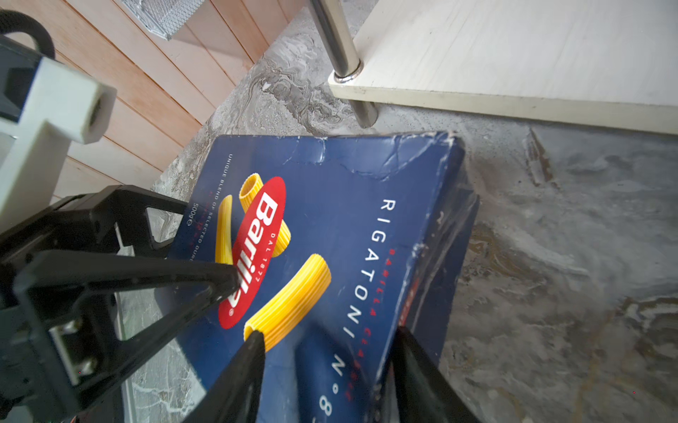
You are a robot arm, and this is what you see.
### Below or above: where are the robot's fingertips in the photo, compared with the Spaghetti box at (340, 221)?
Below.

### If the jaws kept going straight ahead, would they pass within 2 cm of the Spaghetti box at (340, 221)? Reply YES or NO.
NO.

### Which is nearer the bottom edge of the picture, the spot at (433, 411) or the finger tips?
The spot at (433, 411).

